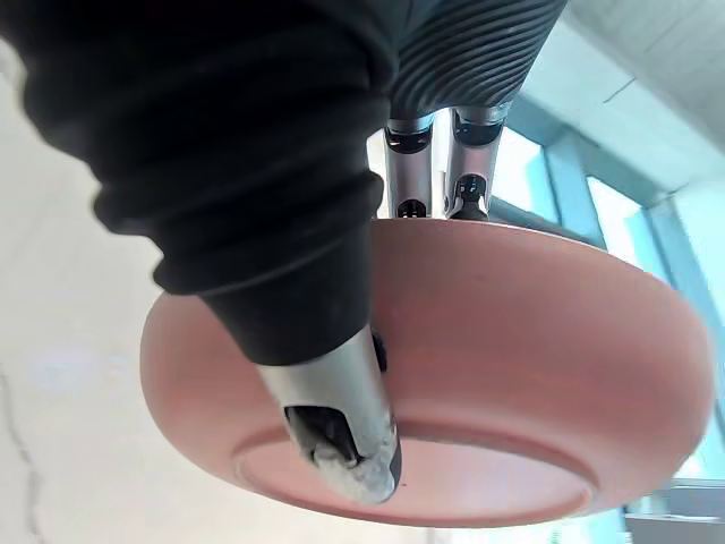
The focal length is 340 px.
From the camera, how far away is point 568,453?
4.00 inches

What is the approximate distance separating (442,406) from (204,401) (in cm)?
7.6

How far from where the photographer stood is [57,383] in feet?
1.757

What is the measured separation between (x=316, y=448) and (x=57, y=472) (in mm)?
636

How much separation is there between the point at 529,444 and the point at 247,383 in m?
0.085

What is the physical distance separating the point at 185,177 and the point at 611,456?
0.136 meters

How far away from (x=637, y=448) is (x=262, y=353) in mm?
118

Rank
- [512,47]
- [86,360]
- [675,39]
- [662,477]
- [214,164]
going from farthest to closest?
1. [675,39]
2. [86,360]
3. [662,477]
4. [512,47]
5. [214,164]

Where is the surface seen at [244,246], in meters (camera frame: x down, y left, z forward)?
(-0.006, 0.016, 0.049)

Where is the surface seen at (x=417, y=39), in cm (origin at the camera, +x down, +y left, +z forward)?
(-5.4, -1.4, 7.5)

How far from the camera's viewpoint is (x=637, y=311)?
0.092m

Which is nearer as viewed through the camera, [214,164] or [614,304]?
[214,164]

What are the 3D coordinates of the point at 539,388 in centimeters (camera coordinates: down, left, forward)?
(2.7, -4.8, 8.9)

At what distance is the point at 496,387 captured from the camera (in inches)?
3.48

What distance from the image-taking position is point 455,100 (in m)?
0.098

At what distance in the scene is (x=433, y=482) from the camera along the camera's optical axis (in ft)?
0.644

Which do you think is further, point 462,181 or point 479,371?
point 462,181

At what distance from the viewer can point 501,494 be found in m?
0.194

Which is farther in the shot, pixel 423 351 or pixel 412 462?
pixel 412 462

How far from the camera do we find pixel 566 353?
8.8 centimetres

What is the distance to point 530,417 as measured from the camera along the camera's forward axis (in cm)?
9.2

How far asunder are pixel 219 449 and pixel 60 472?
55.9cm

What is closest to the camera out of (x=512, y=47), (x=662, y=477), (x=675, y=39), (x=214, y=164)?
(x=214, y=164)
